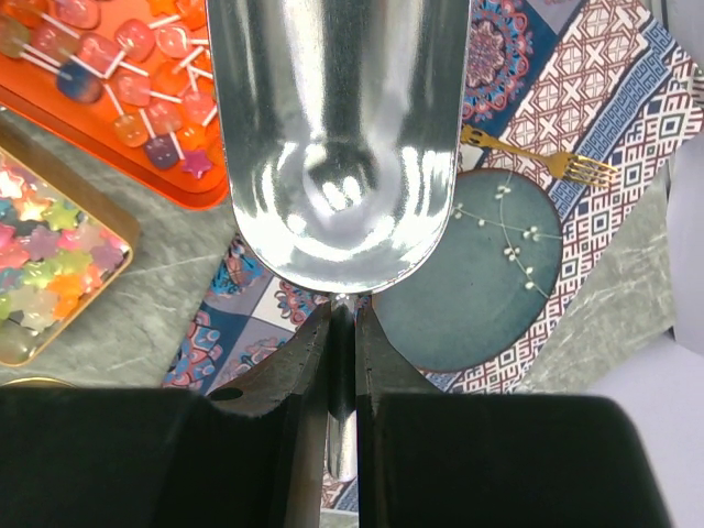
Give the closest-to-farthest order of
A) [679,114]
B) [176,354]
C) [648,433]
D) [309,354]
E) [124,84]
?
[309,354] < [124,84] < [176,354] < [679,114] < [648,433]

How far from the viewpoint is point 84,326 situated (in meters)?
0.334

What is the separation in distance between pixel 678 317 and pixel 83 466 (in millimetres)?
745

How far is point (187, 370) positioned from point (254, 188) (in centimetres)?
29.9

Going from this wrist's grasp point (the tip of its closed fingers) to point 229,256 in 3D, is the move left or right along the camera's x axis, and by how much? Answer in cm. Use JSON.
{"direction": "left", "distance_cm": 9.9}

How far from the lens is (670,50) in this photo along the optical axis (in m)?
0.423

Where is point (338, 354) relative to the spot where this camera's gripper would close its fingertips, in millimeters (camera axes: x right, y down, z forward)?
(-1, 6, -36)

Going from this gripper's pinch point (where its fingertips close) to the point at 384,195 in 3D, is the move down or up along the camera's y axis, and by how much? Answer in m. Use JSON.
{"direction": "up", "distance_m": 0.036}

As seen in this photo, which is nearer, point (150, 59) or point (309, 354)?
point (309, 354)

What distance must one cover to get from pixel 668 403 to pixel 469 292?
369 millimetres

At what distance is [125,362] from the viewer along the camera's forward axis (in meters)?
0.356

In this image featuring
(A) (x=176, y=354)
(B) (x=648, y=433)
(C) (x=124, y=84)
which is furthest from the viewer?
(B) (x=648, y=433)

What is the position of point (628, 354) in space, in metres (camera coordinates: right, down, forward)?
(0.376, 0.130, 0.601)

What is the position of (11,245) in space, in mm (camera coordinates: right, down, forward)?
(-236, -11, 289)

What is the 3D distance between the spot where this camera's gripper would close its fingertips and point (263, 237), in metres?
0.045

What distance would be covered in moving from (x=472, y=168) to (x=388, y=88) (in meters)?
0.316

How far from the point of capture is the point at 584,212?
47.0 cm

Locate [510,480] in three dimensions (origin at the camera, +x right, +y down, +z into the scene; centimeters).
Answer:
(1.1, 1.5, 3.0)

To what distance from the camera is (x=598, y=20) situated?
38.7 centimetres

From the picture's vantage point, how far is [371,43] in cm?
9.7

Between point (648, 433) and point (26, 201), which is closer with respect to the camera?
point (26, 201)

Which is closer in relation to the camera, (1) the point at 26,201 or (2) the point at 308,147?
(2) the point at 308,147

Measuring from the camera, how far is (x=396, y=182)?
0.113 metres

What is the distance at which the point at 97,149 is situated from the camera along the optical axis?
26.3 cm

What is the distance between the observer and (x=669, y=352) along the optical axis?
0.629m

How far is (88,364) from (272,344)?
0.148 meters

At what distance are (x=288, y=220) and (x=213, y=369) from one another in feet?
1.003
